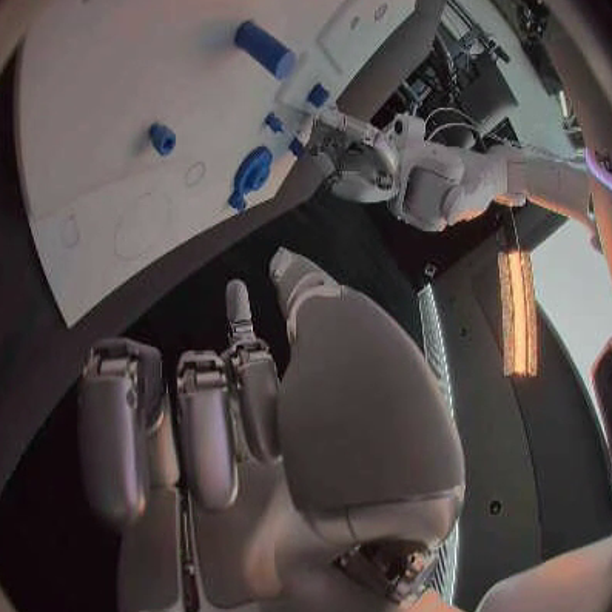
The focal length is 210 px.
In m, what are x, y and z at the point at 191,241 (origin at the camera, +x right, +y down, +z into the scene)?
(-0.162, -0.078, 0.267)

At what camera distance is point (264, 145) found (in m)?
0.237

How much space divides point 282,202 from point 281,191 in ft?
0.271

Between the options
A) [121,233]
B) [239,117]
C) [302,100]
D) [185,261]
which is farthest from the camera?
[185,261]

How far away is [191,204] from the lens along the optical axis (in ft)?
0.645

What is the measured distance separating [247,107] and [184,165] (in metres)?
0.073

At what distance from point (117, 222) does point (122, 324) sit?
0.158 meters

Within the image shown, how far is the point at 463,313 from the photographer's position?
1932 millimetres

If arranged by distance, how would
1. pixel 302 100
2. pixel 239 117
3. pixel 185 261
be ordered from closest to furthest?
pixel 239 117
pixel 302 100
pixel 185 261

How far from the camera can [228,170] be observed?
214 mm

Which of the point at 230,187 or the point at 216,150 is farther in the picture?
the point at 230,187

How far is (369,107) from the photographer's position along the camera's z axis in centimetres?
46.4

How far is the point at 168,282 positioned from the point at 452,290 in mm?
2812

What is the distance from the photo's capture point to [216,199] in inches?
9.31

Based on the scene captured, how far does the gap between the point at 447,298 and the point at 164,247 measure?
276.9 cm

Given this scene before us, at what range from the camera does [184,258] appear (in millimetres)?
280

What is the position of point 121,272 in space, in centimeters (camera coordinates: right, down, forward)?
(-17.7, -3.1, 15.1)

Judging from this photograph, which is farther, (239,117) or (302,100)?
(302,100)

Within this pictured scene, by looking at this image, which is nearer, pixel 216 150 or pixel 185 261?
pixel 216 150

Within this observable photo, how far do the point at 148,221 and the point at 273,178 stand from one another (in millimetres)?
243

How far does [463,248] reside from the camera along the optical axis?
229.2 centimetres

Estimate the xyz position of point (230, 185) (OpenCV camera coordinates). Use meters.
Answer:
(-0.096, -0.127, 0.244)

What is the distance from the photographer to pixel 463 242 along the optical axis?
89.45 inches
